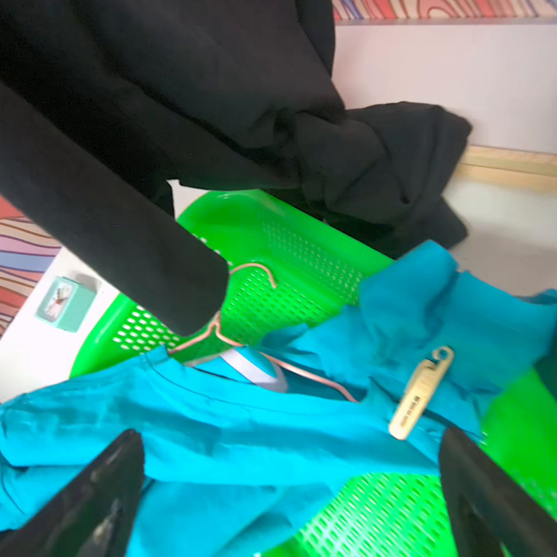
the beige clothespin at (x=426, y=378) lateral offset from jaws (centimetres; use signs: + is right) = 9.7
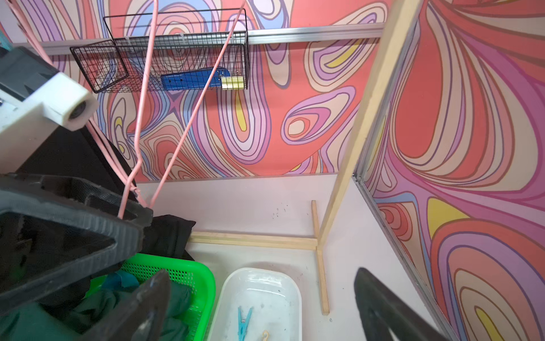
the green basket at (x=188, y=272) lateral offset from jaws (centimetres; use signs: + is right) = -16.4
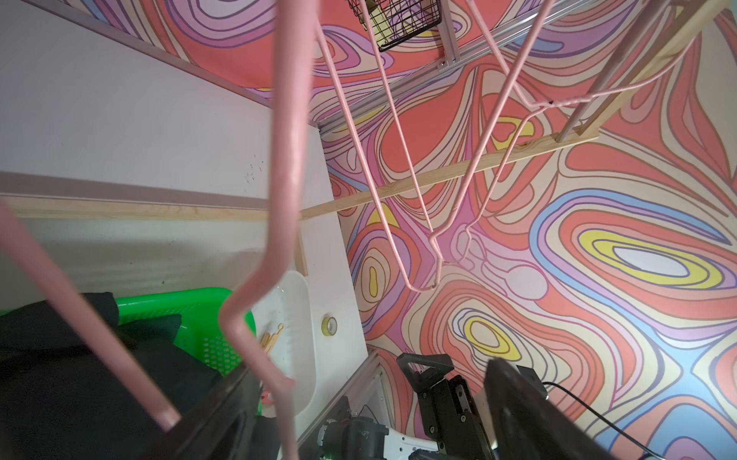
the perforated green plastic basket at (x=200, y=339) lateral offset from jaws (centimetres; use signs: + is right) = -25.9
